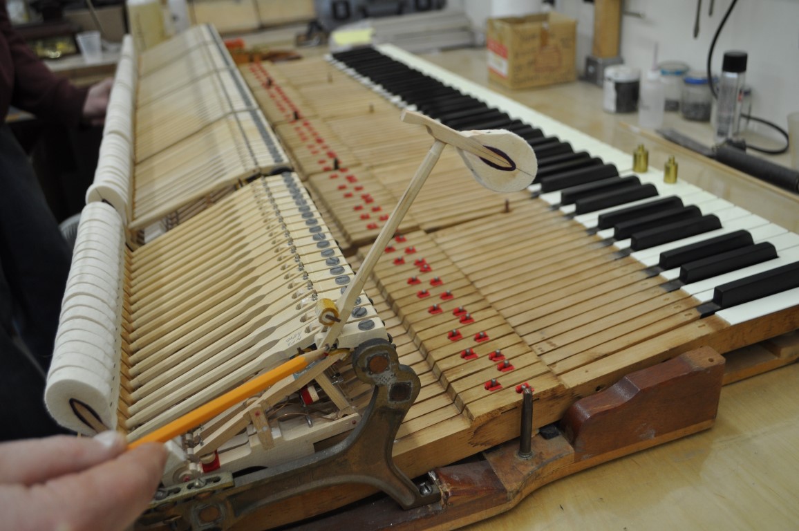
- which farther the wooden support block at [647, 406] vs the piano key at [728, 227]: piano key
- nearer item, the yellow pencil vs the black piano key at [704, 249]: yellow pencil
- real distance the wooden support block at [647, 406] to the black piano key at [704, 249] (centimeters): 19.7
